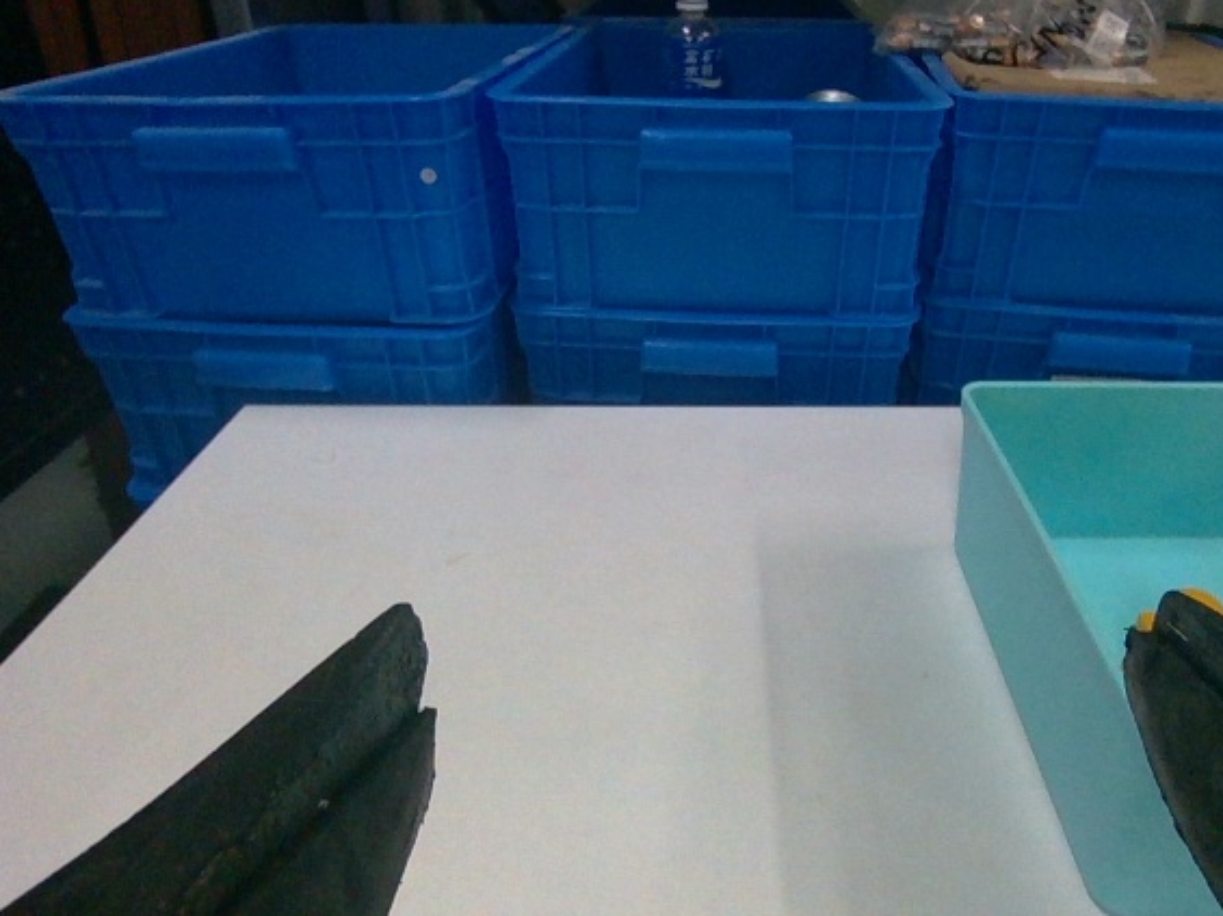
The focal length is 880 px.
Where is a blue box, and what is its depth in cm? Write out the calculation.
Pixel: (589, 358)
Opposite edges: (525, 353), (900, 364)
Span in pixels = sqrt((900 - 525)**2 + (364 - 353)**2) = 375 px
Actual span ~ 29.1 cm
Depth = focal length * actual span / span in pixels = 880 * 29.1 / 375 = 68.3 cm
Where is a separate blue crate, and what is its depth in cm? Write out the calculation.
Pixel: (763, 200)
Opposite edges: (511, 168), (927, 168)
Span in pixels = 927 - 511 = 416 px
Actual span ~ 28.8 cm
Depth = focal length * actual span / span in pixels = 880 * 28.8 / 416 = 60.9 cm
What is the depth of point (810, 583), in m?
0.475
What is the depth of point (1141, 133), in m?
0.603
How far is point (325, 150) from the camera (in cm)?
56.3
